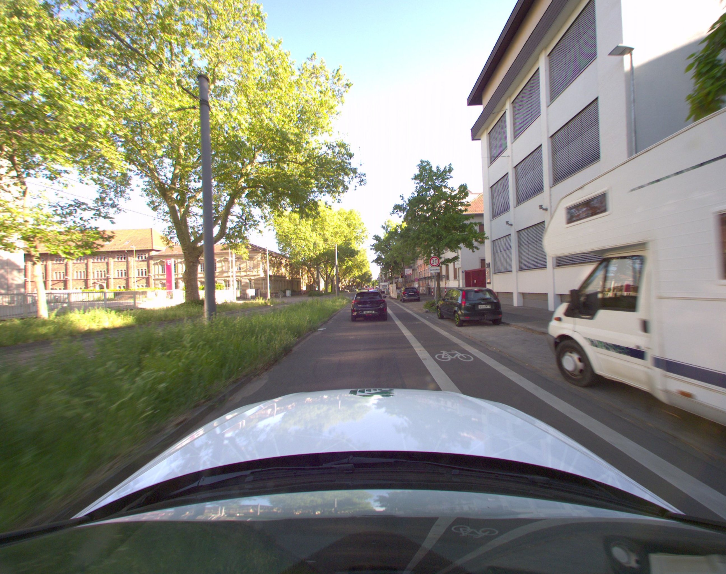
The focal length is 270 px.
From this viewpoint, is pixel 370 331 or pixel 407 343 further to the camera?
pixel 370 331

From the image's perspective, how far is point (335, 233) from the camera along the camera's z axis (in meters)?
66.2

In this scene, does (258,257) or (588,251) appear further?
(258,257)

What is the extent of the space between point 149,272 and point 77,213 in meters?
56.1

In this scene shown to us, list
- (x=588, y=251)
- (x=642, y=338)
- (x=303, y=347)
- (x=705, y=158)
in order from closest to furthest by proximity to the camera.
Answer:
(x=705, y=158) < (x=642, y=338) < (x=588, y=251) < (x=303, y=347)

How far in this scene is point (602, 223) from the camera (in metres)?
3.30

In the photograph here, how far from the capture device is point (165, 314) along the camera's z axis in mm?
14729

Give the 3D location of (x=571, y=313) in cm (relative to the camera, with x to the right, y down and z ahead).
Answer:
(305, 42, 408)

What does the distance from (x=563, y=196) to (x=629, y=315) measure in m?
1.78

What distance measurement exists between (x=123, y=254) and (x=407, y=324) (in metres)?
74.0

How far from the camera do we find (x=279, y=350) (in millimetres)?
5848

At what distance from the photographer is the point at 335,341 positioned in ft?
25.6

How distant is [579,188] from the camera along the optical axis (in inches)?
142

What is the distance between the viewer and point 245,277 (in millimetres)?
58462

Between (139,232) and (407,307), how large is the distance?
74004mm

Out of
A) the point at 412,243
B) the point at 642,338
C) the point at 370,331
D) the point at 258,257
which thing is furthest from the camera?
the point at 258,257

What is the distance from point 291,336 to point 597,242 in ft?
19.9

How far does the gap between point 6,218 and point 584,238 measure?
19216mm

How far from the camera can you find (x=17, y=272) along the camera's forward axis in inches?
1399

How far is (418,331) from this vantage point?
9.21m

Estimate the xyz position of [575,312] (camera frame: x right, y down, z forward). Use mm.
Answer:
(3076, 400, 4033)

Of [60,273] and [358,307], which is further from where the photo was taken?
[60,273]

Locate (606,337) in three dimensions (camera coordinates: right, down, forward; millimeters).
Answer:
(3049, 652, 3472)
